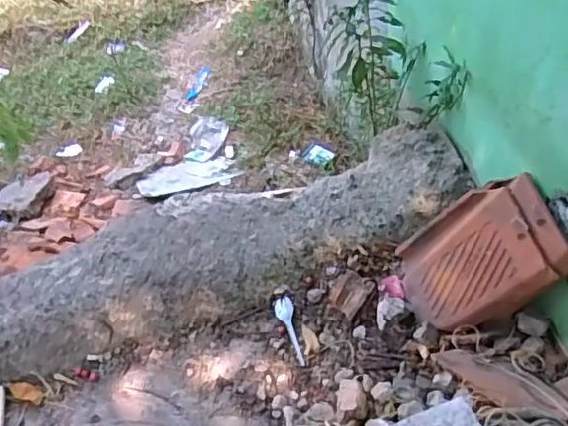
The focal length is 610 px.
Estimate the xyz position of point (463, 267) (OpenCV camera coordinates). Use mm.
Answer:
(325, 98, 1090)

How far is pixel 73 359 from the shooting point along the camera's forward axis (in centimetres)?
117.7

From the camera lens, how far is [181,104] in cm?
274.5

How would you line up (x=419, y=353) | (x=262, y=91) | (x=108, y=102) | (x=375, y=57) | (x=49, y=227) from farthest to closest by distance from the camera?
(x=108, y=102) > (x=262, y=91) > (x=49, y=227) > (x=375, y=57) > (x=419, y=353)

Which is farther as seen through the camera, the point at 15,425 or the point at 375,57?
the point at 375,57

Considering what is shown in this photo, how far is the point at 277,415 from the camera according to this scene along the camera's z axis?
1.053 meters

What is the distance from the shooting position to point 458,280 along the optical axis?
1098 millimetres

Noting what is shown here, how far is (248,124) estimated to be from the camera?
231.6cm

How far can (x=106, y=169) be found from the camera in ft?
7.670

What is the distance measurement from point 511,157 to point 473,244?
178mm

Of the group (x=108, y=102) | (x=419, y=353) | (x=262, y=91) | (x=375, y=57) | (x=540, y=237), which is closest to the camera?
(x=540, y=237)

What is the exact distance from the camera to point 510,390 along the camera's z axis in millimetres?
995

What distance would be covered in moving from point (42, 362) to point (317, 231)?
0.595m

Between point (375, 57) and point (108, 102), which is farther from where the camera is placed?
point (108, 102)

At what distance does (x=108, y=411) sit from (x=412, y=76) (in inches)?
39.21

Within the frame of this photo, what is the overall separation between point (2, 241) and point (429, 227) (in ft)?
4.846

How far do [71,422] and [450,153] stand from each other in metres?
0.923

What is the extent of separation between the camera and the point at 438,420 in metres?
0.918

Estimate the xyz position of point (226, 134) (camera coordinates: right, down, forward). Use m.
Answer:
(-0.231, -0.314, 2.448)

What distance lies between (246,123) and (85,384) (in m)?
1.383

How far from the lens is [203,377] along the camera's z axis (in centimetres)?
113.6

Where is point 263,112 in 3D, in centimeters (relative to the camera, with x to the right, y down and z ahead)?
(-8.0, -38.6, 234.4)
